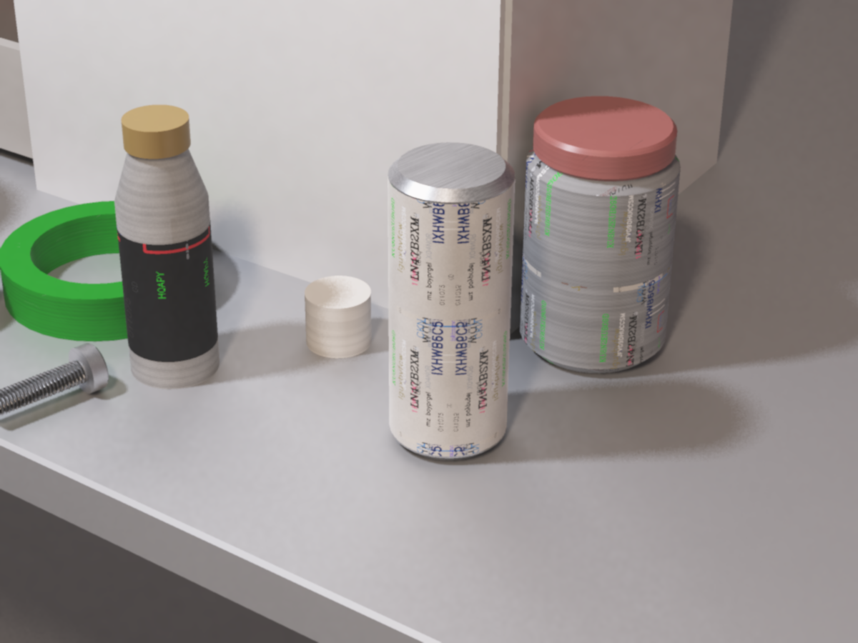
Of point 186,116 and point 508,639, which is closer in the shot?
point 508,639

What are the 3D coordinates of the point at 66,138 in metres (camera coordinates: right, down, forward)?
(-0.202, -0.102, 0.965)

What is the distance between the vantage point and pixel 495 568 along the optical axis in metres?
0.702

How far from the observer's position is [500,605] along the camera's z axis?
2.239 ft

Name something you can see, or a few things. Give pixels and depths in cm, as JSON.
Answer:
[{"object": "bolt", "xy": [58, 379], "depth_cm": 79.7}, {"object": "jar", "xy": [598, 233], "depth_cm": 78.5}]

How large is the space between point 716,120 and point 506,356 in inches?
12.63

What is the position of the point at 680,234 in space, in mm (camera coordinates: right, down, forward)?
(139, -48, 954)

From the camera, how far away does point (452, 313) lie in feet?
2.376

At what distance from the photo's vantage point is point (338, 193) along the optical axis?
2.845 feet

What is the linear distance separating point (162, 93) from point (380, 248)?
5.79 inches

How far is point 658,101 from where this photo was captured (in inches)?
36.76

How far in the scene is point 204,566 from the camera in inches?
28.66

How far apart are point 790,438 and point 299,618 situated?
0.240 m

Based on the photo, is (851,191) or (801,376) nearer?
(801,376)

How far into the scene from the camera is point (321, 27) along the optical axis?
0.827m

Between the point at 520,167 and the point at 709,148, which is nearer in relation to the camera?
the point at 520,167

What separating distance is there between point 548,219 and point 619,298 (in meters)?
0.050

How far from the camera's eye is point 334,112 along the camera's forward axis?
846mm
